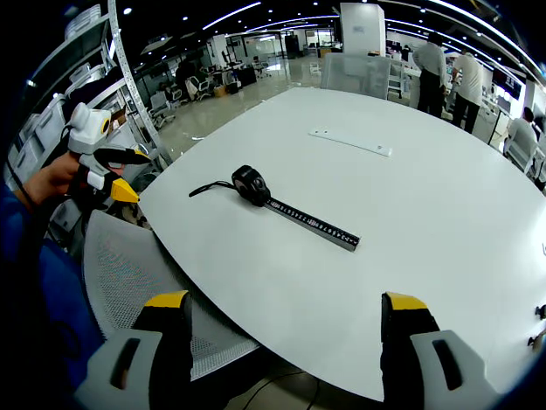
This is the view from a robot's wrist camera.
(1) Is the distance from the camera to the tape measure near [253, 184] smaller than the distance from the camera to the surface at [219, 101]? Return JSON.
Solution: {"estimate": true}
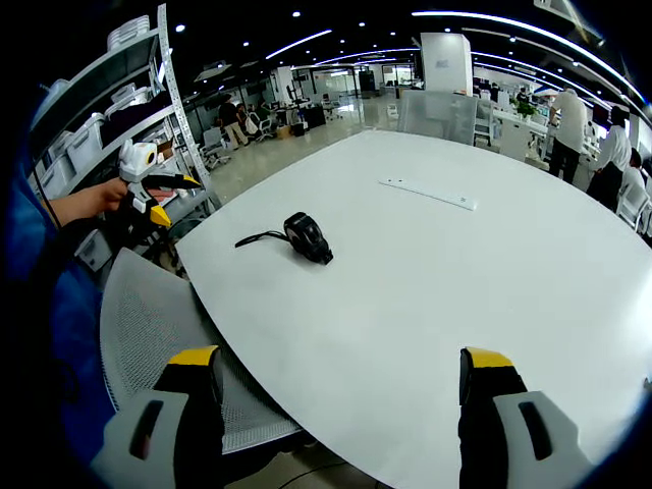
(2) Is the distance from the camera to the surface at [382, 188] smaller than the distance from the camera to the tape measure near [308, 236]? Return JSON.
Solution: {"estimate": false}
